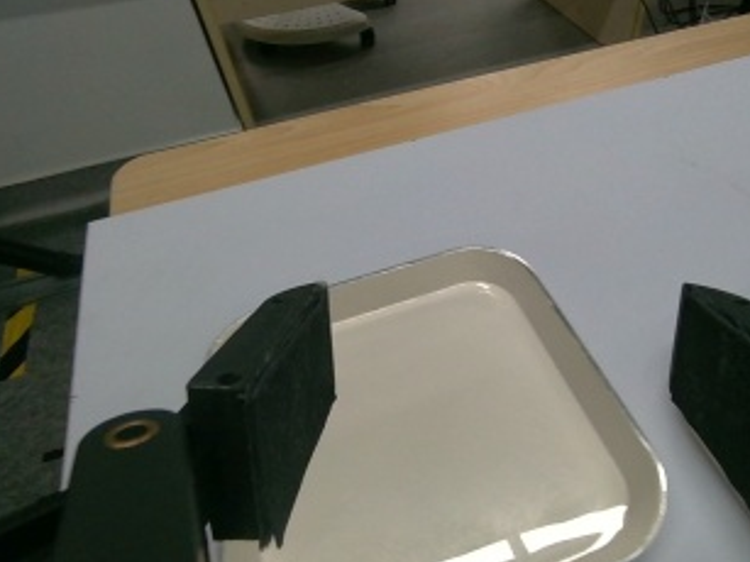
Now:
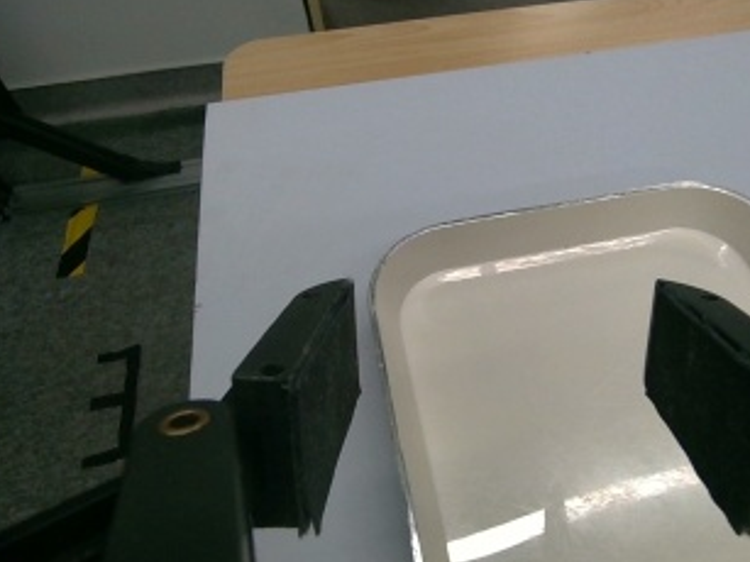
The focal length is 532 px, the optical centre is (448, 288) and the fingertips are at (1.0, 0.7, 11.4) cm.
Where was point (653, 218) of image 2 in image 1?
[446, 276]
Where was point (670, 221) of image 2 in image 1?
[461, 276]
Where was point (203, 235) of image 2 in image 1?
[82, 338]
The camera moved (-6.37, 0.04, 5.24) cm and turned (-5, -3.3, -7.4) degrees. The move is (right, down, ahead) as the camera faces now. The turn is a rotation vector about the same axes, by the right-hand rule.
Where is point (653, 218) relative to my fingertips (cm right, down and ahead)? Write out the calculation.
In image 1: (446, 276)
Lens distortion: small
Without the rotation = (446, 276) rotated by (5, 3.3, 7.4) degrees = (481, 231)
Disparity in x = 481 - 653 = -172 px
Pixels from centre = 481 - 448 = 33 px
Depth = (focal length · move right - pixels from centre · move ahead) / disparity = (532 · (-6.37) - 33 · 5.24) / (-172) = (-3388.84 - 172.92) / (-172) = -3561.76 / (-172) = 20.7 cm
Right of the camera = (x - centre x) · depth / focal length = (653 - 448) · 20.7 / 532 = 8.0 cm
Down from the camera = (y - centre y) · depth / focal length = (218 - 288) · 20.7 / 532 = -2.7 cm
From the fingertips = (right, down, depth) - fingertips = (8.0, -2.7, 20.7) - (1.0, 0.7, 11.4) = (7.0, -3.4, 9.3) cm
Between the fingers? no
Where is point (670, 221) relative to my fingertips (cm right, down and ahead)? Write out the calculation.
In image 1: (461, 276)
Lens distortion: small
Without the rotation = (461, 276) rotated by (5, 3.3, 7.4) degrees = (496, 233)
Disparity in x = 496 - 670 = -174 px
Pixels from centre = 496 - 448 = 48 px
Depth = (focal length · move right - pixels from centre · move ahead) / disparity = (532 · (-6.37) - 48 · 5.24) / (-174) = (-3388.84 - 251.52) / (-174) = -3640.36 / (-174) = 20.9 cm
Right of the camera = (x - centre x) · depth / focal length = (670 - 448) · 20.9 / 532 = 8.7 cm
Down from the camera = (y - centre y) · depth / focal length = (221 - 288) · 20.9 / 532 = -2.6 cm
From the fingertips = (right, down, depth) - fingertips = (8.7, -2.6, 20.9) - (1.0, 0.7, 11.4) = (7.7, -3.3, 9.5) cm
Between the fingers? no
